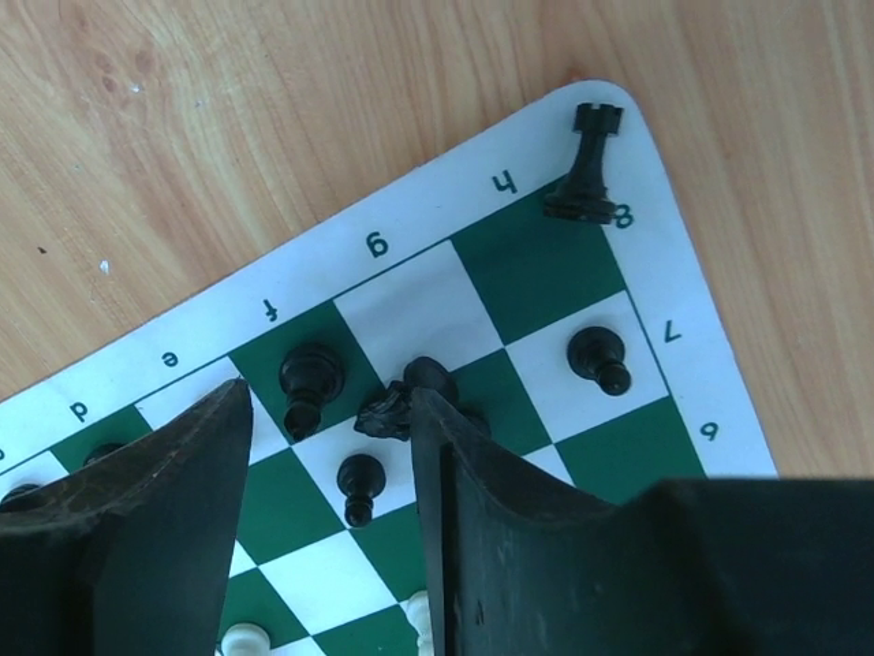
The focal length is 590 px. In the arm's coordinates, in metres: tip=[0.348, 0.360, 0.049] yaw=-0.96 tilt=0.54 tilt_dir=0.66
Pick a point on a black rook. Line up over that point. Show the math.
Black rook: at (589, 164)
Going straight down, the gripper lands at: (335, 358)
Error right in the image ≈ 0.064 m
Error up in the image ≈ 0.055 m
Image right, in the arm's axes = (cos(yaw), sin(yaw)) = (cos(-0.96), sin(-0.96)) = (0.574, -0.819)
Image up, in the arm's axes = (-sin(yaw), cos(yaw)) = (0.819, 0.574)
Move = error right × image right + error up × image up = 0.064 × (0.574, -0.819) + 0.055 × (0.819, 0.574) = (0.082, -0.021) m
Goal = tip + move = (0.348, 0.360) + (0.082, -0.021) = (0.430, 0.339) m
Length of the move = √(0.082² + (-0.021)²) = 0.085 m
Lined up to begin with (within 0.02 m)? 0.085 ≥ 0.02, so no
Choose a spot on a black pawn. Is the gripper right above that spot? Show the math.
Black pawn: at (361, 485)
Going straight down, the gripper lands at: (335, 358)
Error right in the image ≈ 0.007 m
Error up in the image ≈ -0.042 m
Image right, in the arm's axes = (cos(yaw), sin(yaw)) = (cos(-0.96), sin(-0.96)) = (0.574, -0.819)
Image up, in the arm's axes = (-sin(yaw), cos(yaw)) = (0.819, 0.574)
Move = error right × image right + error up × image up = 0.007 × (0.574, -0.819) + (-0.042) × (0.819, 0.574) = (-0.030, -0.030) m
Goal = tip + move = (0.348, 0.360) + (-0.030, -0.030) = (0.318, 0.330) m
Length of the move = √((-0.030)² + (-0.030)²) = 0.042 m
Lined up (within 0.02 m)? 0.042 ≥ 0.02, so no
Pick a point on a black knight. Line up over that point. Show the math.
Black knight: at (393, 406)
Going straight down, the gripper lands at: (335, 358)
Error right in the image ≈ 0.017 m
Error up in the image ≈ -0.013 m
Image right, in the arm's axes = (cos(yaw), sin(yaw)) = (cos(-0.96), sin(-0.96)) = (0.574, -0.819)
Image up, in the arm's axes = (-sin(yaw), cos(yaw)) = (0.819, 0.574)
Move = error right × image right + error up × image up = 0.017 × (0.574, -0.819) + (-0.013) × (0.819, 0.574) = (-0.001, -0.021) m
Goal = tip + move = (0.348, 0.360) + (-0.001, -0.021) = (0.347, 0.339) m
Length of the move = √((-0.001)² + (-0.021)²) = 0.021 m
Lined up to begin with (within 0.02 m)? 0.021 ≥ 0.02, so no
